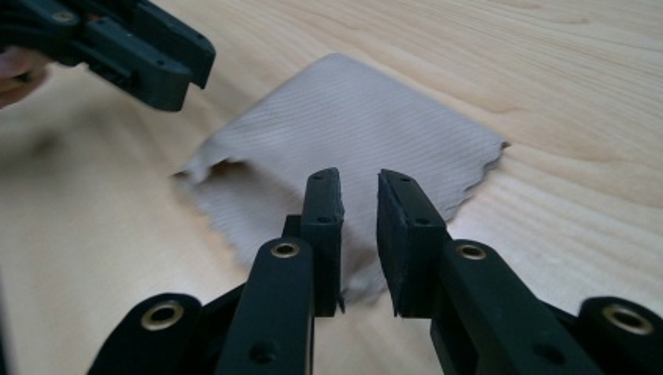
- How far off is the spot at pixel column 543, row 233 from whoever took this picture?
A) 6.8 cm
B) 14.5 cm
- B) 14.5 cm
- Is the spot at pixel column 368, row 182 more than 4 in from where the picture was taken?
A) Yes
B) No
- A) Yes
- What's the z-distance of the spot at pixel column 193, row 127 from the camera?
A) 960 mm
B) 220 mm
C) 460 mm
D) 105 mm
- B) 220 mm
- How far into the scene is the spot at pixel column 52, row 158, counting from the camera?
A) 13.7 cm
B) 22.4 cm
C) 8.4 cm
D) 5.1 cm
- B) 22.4 cm
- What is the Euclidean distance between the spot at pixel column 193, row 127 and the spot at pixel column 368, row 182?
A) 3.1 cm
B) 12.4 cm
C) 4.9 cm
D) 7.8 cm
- B) 12.4 cm
